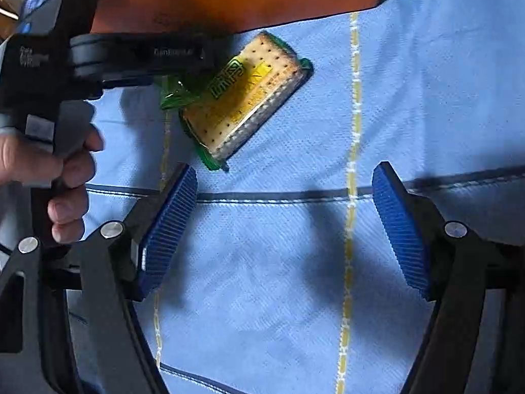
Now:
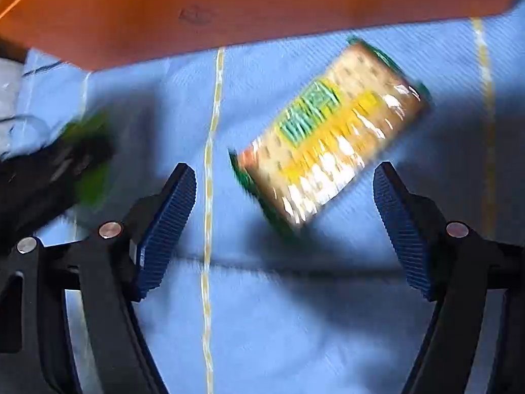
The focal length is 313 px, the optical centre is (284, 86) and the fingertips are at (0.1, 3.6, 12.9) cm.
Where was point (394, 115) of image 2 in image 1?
[280, 78]
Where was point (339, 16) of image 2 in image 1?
[254, 18]
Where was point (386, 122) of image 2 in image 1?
[273, 82]
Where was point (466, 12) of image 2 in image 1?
[345, 9]
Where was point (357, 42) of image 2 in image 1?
[262, 33]
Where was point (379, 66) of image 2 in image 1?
[273, 47]
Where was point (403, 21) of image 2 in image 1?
[300, 18]
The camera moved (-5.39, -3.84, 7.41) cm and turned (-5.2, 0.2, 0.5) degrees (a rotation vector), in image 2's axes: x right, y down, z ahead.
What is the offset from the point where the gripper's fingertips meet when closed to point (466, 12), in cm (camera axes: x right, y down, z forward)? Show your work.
Same point in image 1: (345, 9)
Lens distortion: too large to triangulate
Depth by eye ≈ 13.6 cm
Right of the camera ≈ 9.2 cm
Down from the camera ≈ -3.7 cm
From the fingertips = (right, down, depth) - fingertips = (9.2, -3.7, 13.6) - (0.1, 3.6, 12.9) = (9.1, -7.3, 0.7) cm
Between the fingers? no
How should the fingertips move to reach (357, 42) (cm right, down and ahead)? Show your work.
Same point in image 1: (262, 33)
Lens distortion: small
Corrected for the turn = (262, 33) rotated by (5.2, -0.2, -0.5) degrees = (260, 3)
Shift in x = 260 - 357 = -97 px
Pixels from centre = 260 - 284 = -24 px
Depth = (focal length × move right - pixels from centre × move ahead) / shift = (313 × (-5.39) - (-24) × 7.41) / (-97) = (-1687.07 - (-177.84)) / (-97) = -1509.23 / (-97) = 15.6 cm
Right of the camera = (x - centre x) × depth / focal length = (357 - 284) × 15.6 / 313 = 3.6 cm
Down from the camera = (y - centre y) × depth / focal length = (42 - 86) × 15.6 / 313 = -2.2 cm
From the fingertips = (right, down, depth) - fingertips = (3.6, -2.2, 15.6) - (0.1, 3.6, 12.9) = (3.5, -5.8, 2.7) cm
Between the fingers? no
